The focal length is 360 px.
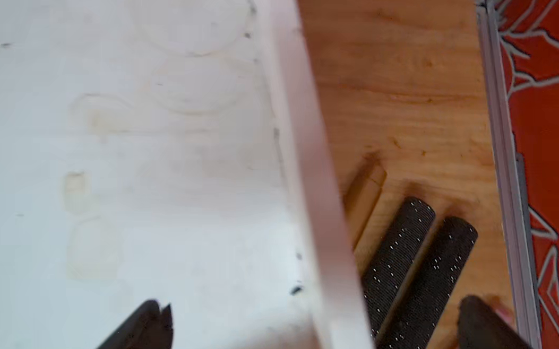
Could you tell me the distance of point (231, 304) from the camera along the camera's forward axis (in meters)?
0.17

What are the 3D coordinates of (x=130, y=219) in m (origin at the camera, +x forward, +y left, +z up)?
(0.175, 0.067, -0.018)

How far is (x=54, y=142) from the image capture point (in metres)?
0.18

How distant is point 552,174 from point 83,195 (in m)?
0.53

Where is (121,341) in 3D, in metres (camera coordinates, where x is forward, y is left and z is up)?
(0.088, 0.034, -0.033)

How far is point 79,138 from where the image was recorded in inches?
7.00

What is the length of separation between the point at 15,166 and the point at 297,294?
13.9 cm

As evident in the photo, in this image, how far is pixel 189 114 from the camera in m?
0.18

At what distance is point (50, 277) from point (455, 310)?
1.374 ft

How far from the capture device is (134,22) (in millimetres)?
187

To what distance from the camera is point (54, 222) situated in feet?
0.56

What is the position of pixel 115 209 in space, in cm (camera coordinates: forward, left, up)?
(17.5, 7.4, -1.3)

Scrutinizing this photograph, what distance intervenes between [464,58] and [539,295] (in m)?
0.32

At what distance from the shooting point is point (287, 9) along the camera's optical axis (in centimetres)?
16.2

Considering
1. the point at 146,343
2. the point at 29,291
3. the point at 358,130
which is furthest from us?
the point at 358,130

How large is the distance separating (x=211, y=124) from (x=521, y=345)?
0.484 feet

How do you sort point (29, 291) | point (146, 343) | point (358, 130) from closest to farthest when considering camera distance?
point (146, 343) → point (29, 291) → point (358, 130)

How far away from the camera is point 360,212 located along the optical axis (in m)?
0.41

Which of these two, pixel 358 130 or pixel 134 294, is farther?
pixel 358 130

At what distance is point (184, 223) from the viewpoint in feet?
0.58

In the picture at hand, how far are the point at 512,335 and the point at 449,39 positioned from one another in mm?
497

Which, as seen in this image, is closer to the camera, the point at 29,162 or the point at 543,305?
the point at 29,162
